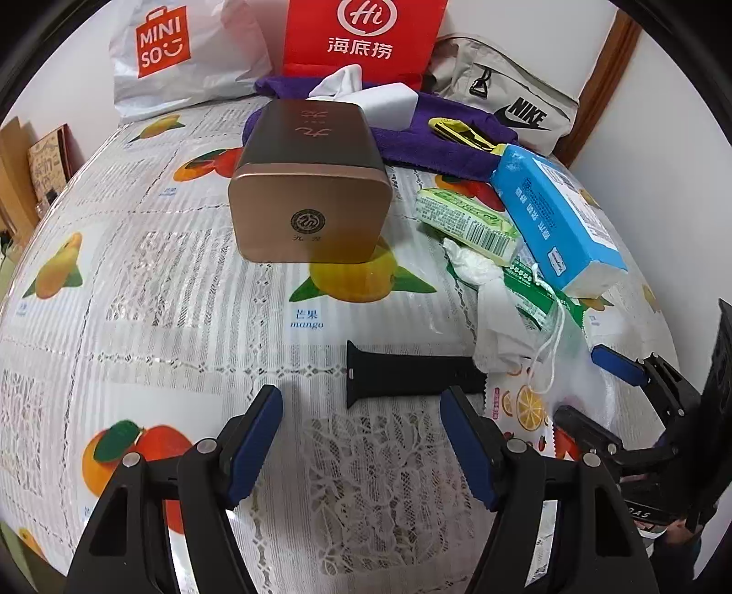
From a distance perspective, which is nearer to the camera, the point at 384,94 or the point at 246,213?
the point at 246,213

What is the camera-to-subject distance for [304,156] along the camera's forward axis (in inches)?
4.71

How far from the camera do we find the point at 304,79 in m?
0.279

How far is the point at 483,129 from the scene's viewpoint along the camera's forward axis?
341 millimetres

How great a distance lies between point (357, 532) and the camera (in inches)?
3.84

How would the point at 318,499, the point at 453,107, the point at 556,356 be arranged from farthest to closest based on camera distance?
1. the point at 453,107
2. the point at 556,356
3. the point at 318,499

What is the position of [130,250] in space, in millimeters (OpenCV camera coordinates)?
(-160, -47, 143)

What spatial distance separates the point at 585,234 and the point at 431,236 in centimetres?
13.5

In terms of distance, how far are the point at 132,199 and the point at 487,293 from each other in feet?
0.948

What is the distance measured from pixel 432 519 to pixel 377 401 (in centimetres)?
6.7

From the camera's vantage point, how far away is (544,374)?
0.523 ft

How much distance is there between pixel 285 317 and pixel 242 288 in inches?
1.27

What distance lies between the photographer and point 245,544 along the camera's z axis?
0.085m

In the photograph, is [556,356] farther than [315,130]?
Yes

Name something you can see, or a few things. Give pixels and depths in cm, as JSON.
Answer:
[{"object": "black strap", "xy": [402, 381], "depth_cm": 13.9}, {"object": "white tissue box", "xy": [379, 103], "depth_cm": 19.7}, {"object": "tablecloth", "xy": [137, 283], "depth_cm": 13.3}, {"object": "purple cloth", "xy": [439, 146], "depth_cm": 22.2}, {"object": "bronze tin", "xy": [311, 182], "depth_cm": 11.9}]

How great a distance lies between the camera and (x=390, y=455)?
120mm

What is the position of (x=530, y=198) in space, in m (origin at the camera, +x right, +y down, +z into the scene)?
(0.158, -0.111, 0.211)

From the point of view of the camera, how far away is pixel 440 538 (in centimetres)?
10.1
